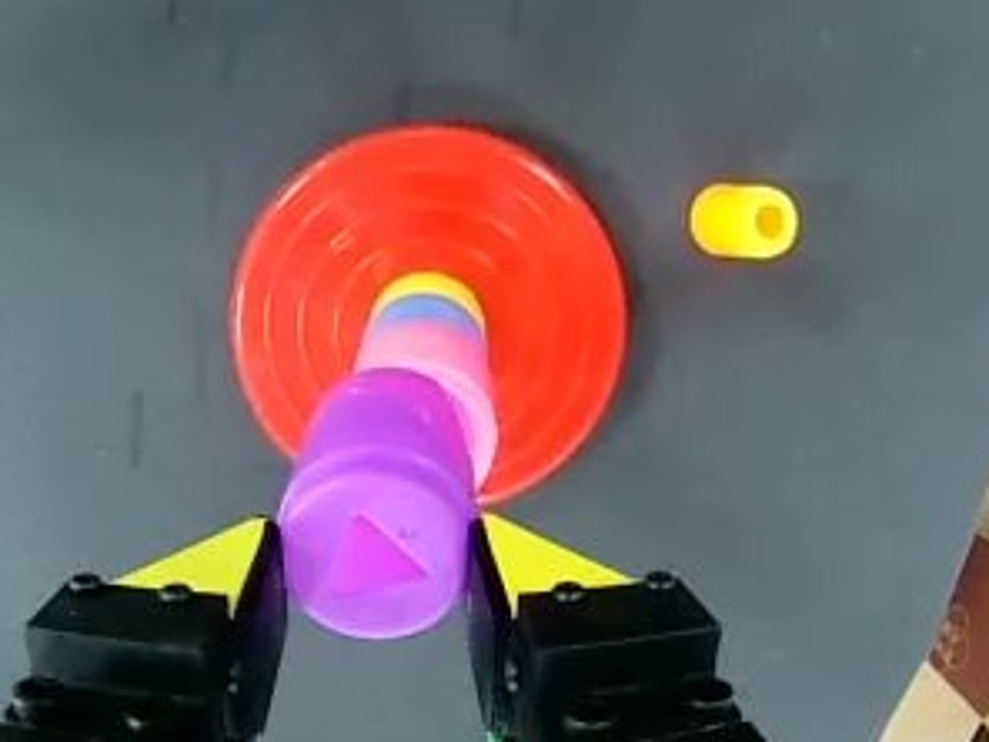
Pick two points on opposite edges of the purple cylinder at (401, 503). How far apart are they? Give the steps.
Physical size ≈ 3.1 cm
Edges: (282, 503), (472, 503)
Size in the image = 472 - 282 = 190 px
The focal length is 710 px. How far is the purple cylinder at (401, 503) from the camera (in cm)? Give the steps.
Depth = focal length · physical size / size in the image = 710 · 3.1 / 190 = 11.6 cm
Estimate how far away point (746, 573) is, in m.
0.310
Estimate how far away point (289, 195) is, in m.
0.295
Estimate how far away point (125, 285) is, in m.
0.327
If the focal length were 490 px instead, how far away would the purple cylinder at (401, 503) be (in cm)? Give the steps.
Depth = focal length · physical size / size in the image = 490 · 3.1 / 190 = 8.0 cm
